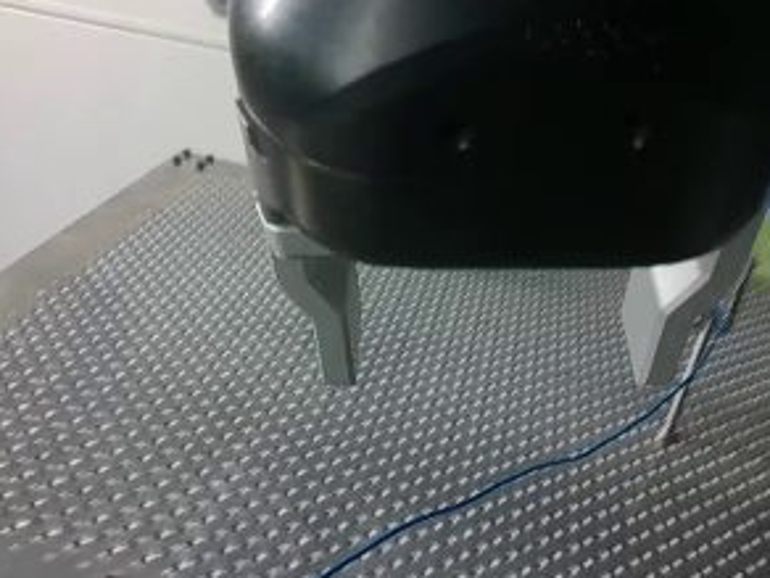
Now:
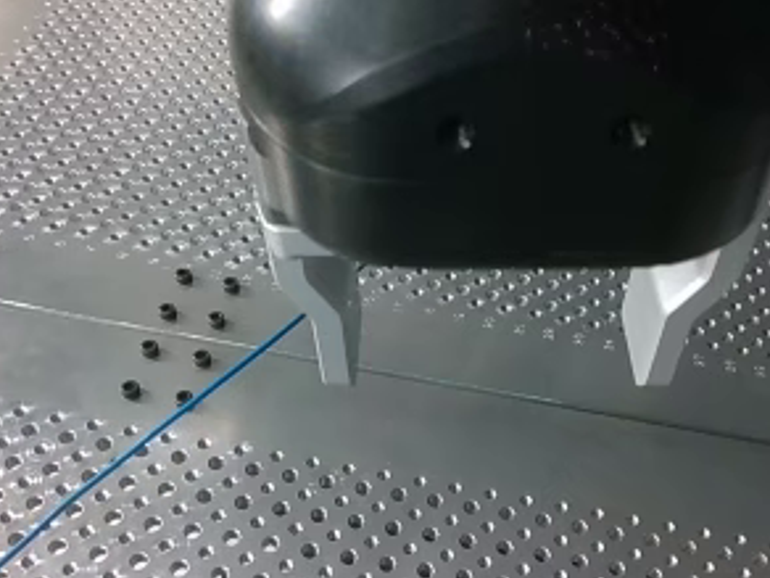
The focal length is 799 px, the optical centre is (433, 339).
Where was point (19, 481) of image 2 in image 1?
out of view
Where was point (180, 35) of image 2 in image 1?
[168, 326]
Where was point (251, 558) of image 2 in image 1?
out of view
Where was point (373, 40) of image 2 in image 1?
moved
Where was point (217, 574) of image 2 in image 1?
out of view
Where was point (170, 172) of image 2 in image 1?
[124, 464]
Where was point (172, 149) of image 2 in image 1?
[133, 439]
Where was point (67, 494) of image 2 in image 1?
out of view
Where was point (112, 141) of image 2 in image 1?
[70, 428]
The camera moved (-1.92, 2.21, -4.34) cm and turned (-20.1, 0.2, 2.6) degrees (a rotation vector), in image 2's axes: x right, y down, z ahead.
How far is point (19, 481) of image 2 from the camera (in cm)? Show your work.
In image 1: out of view, so can't triangulate
Depth ≈ 41.0 cm
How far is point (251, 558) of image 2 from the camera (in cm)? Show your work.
In image 1: out of view, so can't triangulate
Depth ≈ 40.4 cm
